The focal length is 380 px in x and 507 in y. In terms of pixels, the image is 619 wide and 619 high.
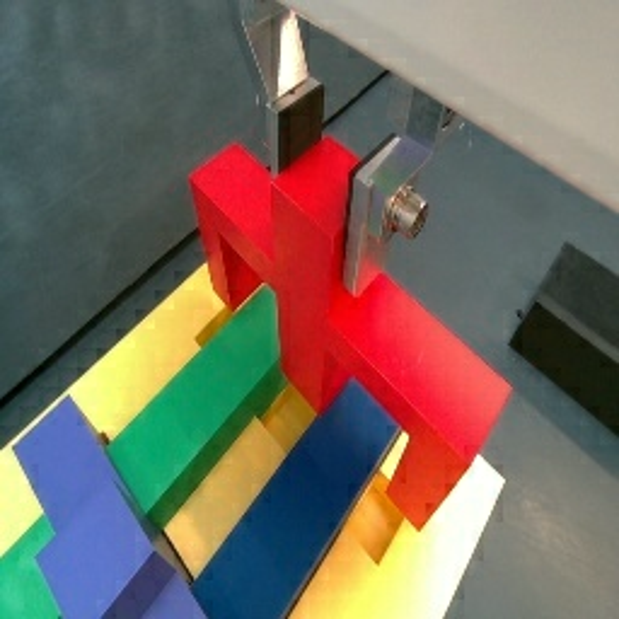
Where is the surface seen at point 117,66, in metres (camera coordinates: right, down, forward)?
(-0.160, -0.160, 0.325)

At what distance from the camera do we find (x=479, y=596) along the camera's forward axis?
24.2 cm

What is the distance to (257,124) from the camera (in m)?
0.403

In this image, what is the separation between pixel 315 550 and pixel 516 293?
282 millimetres

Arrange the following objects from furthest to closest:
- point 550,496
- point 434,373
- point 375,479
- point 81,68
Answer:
point 81,68
point 550,496
point 375,479
point 434,373

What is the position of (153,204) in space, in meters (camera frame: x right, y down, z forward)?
(-0.136, -0.074, 0.345)

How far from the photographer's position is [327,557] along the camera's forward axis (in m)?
0.203

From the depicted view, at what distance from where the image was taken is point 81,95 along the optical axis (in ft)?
1.019

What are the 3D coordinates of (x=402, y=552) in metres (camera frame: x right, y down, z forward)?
(0.054, 0.098, 0.204)

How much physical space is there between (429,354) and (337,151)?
6.5 centimetres

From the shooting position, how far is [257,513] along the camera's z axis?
18.1 cm

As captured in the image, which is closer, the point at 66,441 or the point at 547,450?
the point at 66,441

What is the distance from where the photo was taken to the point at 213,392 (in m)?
0.213

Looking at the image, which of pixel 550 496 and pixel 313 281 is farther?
pixel 550 496

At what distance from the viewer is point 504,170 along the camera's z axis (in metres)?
0.434

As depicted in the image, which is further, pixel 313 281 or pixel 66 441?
pixel 66 441

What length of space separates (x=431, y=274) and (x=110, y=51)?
12.73 inches

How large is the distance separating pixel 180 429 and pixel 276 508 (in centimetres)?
6.2

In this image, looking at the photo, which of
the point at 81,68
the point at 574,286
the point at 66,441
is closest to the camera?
the point at 66,441

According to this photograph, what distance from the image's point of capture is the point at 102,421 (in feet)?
0.766

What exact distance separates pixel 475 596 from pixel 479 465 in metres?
0.071

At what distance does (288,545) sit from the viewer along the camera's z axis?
17.5cm

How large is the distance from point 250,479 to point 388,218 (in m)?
0.155
